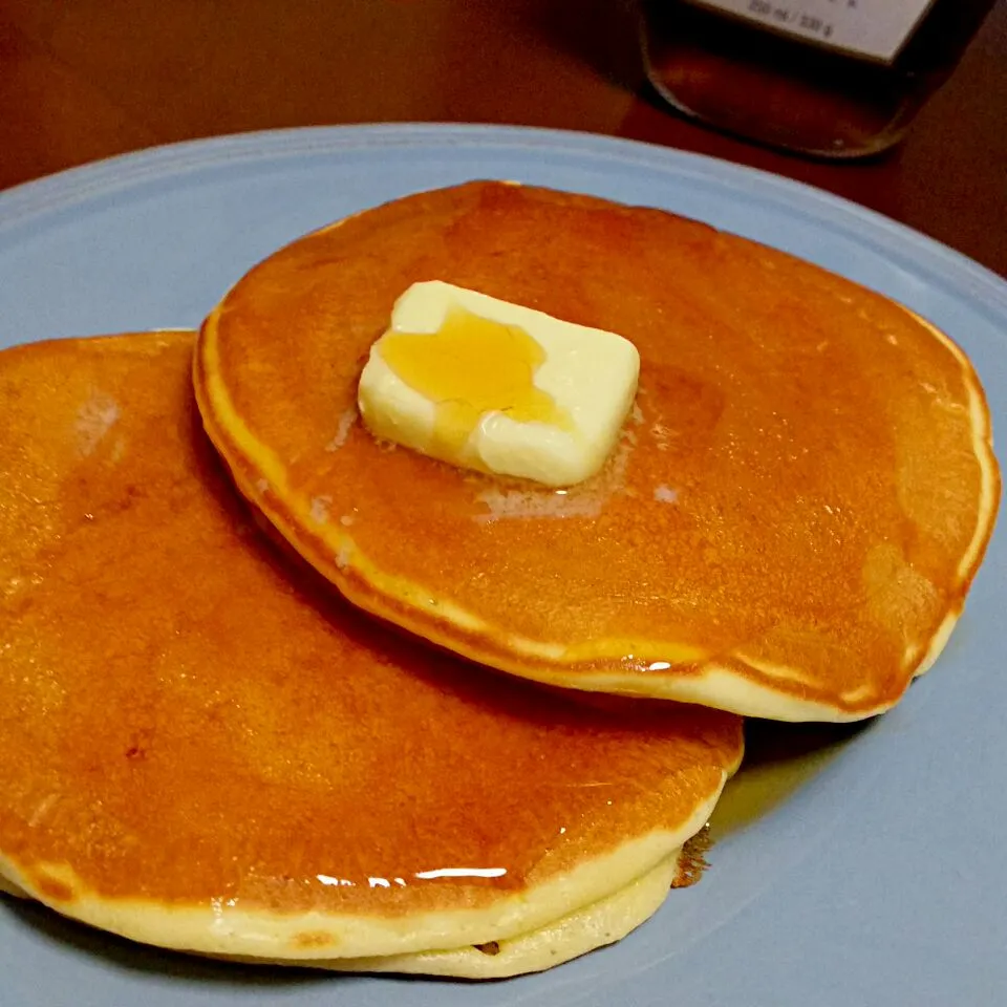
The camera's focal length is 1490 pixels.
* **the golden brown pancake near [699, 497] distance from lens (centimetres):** 21.8
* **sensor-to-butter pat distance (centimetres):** 21.8
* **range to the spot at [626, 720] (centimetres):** 21.3
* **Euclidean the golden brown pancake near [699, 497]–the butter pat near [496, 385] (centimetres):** 3.4
